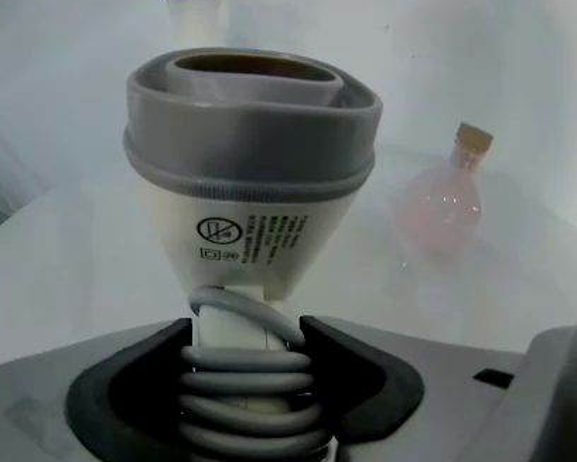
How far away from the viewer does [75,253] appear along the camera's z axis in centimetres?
11.8

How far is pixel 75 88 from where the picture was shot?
319 mm

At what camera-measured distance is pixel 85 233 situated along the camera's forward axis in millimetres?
135

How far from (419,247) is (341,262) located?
0.267 feet

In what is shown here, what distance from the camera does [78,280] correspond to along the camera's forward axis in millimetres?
104

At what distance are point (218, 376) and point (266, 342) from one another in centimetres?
2.4

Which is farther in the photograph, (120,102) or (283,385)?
(120,102)

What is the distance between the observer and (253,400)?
2.83 inches

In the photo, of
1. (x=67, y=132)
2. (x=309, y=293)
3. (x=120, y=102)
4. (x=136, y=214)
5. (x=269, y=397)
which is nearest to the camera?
(x=269, y=397)

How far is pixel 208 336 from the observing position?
80 mm

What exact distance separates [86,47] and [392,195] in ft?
2.333

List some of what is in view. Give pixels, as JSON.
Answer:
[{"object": "hair dryer", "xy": [252, 158]}]

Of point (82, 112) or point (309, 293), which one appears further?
point (82, 112)

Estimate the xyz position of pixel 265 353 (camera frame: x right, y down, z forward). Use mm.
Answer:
(-8, 51, 82)

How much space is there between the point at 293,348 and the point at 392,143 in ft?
1.350

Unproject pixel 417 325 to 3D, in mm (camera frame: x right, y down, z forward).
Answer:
(85, 61, 128)

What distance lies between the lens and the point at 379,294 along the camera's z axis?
0.470ft

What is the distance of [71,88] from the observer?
0.318 meters
